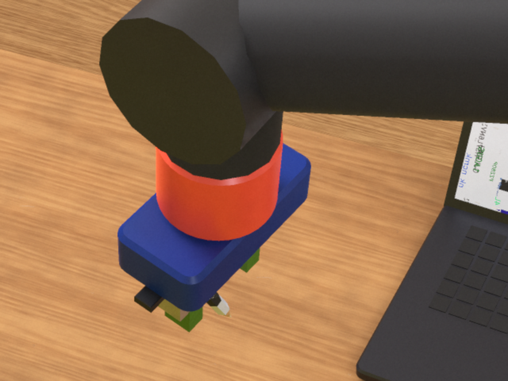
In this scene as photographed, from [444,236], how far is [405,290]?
0.078 metres

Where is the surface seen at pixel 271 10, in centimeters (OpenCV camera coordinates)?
(0.8, -8.4, 64.4)

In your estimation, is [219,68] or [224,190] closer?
[219,68]

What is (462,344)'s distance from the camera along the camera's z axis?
1.192m

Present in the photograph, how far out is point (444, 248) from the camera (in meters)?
1.273

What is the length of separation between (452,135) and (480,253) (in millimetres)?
1318

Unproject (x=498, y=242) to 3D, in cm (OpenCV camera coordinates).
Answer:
(22.7, 4.8, 127.6)

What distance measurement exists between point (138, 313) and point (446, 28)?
2.320 feet

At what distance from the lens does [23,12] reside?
9.452ft

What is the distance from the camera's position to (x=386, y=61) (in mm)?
605

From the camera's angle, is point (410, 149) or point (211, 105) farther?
point (410, 149)

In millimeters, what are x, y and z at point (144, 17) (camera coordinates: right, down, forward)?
(-52, -82, 647)

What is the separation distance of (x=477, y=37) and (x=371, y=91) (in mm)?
62

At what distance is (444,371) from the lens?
1.171 m

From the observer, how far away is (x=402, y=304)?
4.024ft

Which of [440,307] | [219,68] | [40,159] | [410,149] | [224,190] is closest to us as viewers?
[219,68]

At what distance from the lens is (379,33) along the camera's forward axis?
23.88 inches

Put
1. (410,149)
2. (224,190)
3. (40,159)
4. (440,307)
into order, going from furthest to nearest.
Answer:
(410,149) > (40,159) > (440,307) > (224,190)

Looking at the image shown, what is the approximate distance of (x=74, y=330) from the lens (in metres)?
1.233

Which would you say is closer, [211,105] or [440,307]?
[211,105]

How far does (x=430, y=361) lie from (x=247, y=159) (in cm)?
50.7

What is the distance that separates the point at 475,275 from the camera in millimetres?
1248

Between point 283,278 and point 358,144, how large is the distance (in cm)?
19.7
